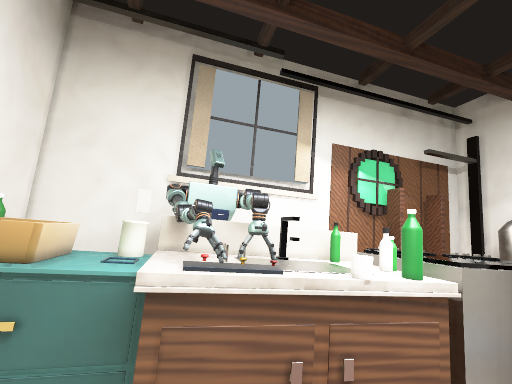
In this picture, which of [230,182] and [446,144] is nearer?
[230,182]

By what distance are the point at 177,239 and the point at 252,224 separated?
1.783 ft

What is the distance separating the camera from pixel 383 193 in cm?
254.5

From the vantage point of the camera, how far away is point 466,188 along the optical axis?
2809 mm

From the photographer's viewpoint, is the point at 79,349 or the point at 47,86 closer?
the point at 79,349

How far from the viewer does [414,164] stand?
9.028 feet

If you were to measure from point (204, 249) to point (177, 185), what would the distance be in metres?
0.437

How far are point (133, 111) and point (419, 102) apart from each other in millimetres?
3004

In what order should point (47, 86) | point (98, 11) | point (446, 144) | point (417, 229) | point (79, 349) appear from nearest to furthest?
point (79, 349), point (417, 229), point (47, 86), point (98, 11), point (446, 144)

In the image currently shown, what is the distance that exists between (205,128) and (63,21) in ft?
4.199

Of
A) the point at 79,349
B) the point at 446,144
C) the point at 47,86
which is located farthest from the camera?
the point at 446,144

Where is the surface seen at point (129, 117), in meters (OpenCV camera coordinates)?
(-0.998, -0.588, 1.998)

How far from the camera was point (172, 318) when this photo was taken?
2.523 feet

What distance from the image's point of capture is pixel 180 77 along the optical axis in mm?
2153

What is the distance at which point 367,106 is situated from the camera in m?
2.681

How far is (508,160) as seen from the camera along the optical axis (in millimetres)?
2470

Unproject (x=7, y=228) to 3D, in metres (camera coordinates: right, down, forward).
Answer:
(-0.758, 0.111, 0.773)

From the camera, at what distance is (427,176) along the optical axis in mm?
2783

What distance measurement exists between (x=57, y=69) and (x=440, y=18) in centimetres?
277.2

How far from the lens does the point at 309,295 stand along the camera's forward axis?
2.958 feet

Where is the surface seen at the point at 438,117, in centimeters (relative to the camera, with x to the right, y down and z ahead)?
(212.9, -86.9, 295.6)

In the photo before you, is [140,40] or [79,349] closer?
[79,349]

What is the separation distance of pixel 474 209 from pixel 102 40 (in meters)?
3.832
